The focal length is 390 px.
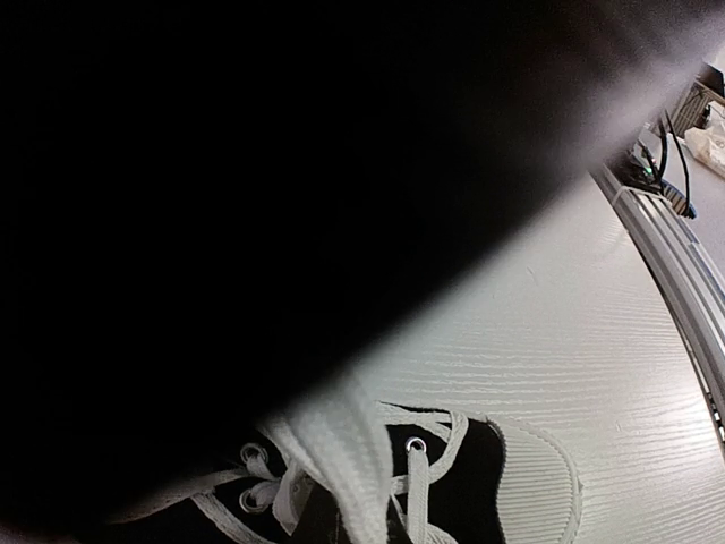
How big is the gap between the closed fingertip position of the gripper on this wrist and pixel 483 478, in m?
0.064

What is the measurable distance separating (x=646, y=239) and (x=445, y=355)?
0.969 ft

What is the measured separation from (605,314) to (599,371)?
0.183 feet

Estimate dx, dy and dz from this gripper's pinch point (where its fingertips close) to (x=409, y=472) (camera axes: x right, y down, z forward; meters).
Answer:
(0.020, 0.017, 0.024)

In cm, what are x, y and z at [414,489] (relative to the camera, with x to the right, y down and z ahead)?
(2.1, 7.5, 11.3)

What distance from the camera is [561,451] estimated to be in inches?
5.31

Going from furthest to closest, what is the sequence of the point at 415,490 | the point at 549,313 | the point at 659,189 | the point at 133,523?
the point at 659,189, the point at 549,313, the point at 415,490, the point at 133,523

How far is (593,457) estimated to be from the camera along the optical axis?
0.170 meters

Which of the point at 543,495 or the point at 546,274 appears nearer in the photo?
the point at 543,495

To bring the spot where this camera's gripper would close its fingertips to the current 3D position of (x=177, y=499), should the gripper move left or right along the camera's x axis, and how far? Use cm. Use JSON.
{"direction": "left", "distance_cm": 4.7}

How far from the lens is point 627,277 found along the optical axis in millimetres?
280

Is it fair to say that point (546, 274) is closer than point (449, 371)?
No

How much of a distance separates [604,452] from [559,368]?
61 millimetres

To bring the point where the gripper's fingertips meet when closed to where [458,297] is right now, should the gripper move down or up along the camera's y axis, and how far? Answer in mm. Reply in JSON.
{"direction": "up", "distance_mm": 32}

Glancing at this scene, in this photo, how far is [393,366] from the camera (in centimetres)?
20.1

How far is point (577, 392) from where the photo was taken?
19.9 cm

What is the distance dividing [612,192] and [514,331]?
294 millimetres

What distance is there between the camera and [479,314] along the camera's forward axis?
233mm

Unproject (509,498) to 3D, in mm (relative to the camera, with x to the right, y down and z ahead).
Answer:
(60, 89, 121)

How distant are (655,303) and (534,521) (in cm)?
25.4

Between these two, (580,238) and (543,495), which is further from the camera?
(580,238)

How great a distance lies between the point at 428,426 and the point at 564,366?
0.434ft

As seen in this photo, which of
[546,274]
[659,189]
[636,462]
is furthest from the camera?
[659,189]

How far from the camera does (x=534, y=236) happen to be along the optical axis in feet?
0.978

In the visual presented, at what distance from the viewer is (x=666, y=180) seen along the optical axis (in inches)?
16.23

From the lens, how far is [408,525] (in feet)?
0.340

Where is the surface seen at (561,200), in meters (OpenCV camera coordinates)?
(0.212, -0.066, 0.347)
